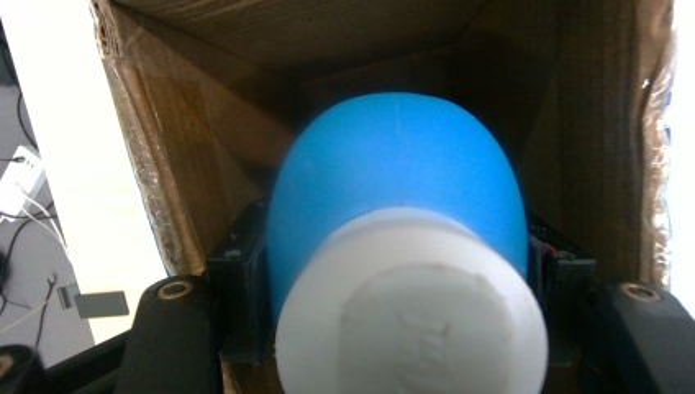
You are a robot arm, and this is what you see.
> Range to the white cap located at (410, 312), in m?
Roughly 0.051 metres from the viewpoint.
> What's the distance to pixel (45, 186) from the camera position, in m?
1.010 metres.
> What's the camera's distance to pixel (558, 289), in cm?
I'd estimate 7.0 centimetres.
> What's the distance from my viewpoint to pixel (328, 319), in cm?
Its depth is about 5.2 centimetres.
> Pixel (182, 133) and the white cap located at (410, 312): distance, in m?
~0.067 metres
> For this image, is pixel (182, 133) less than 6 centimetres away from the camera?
No
